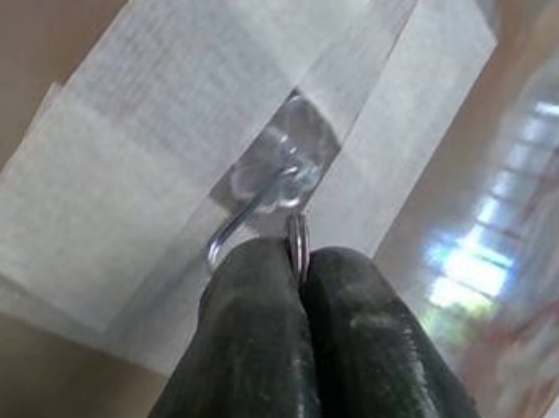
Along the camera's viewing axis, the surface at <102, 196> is 9.6 centimeters out.
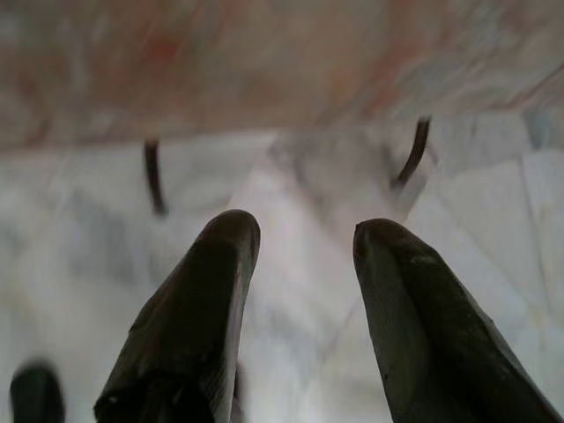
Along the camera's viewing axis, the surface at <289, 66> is 32.0 centimeters out.
